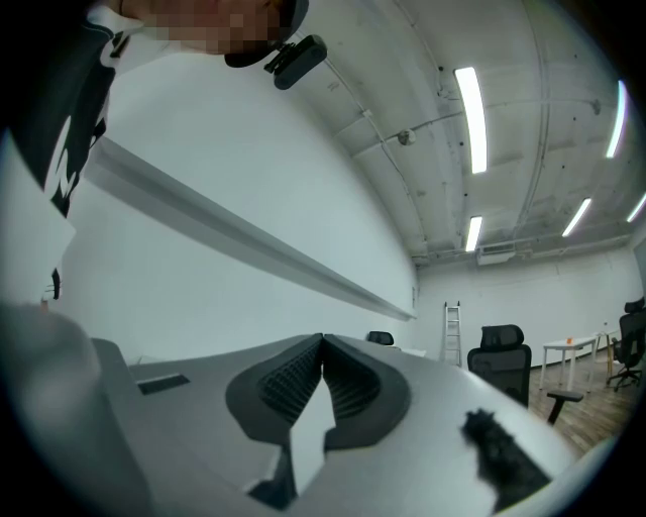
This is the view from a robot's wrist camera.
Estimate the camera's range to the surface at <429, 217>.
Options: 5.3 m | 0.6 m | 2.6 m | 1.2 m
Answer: 2.6 m
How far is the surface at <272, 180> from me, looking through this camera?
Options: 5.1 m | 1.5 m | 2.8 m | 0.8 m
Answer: 0.8 m
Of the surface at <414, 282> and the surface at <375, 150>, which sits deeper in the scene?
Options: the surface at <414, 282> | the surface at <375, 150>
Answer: the surface at <414, 282>
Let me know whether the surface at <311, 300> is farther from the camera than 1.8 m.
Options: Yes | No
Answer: No
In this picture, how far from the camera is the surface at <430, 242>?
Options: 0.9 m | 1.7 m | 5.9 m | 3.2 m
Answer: 3.2 m
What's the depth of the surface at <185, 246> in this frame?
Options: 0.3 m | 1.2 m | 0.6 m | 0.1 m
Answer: 0.6 m
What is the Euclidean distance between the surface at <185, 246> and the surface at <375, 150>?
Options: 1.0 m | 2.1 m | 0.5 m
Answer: 2.1 m
